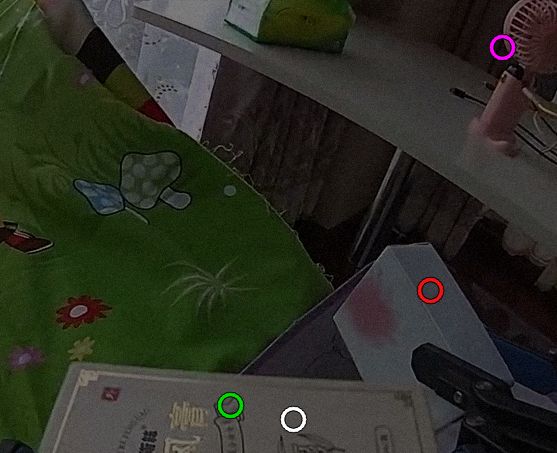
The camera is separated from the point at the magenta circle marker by 47.7 in.
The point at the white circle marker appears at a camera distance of 4.0 in.
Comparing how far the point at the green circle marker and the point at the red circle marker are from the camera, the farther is the point at the red circle marker.
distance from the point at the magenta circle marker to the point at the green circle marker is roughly 54.7 in
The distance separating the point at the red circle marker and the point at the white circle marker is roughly 5.6 in.
